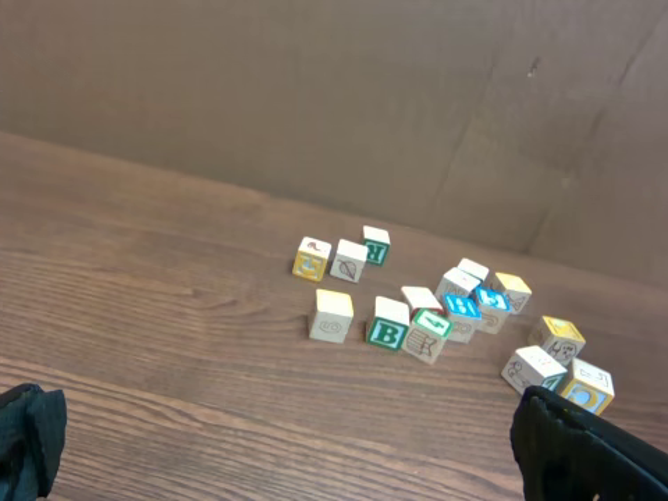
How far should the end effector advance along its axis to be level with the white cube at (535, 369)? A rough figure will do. about 21 cm
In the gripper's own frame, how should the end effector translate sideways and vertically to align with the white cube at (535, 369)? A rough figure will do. 21 cm to the right, then 17 cm down
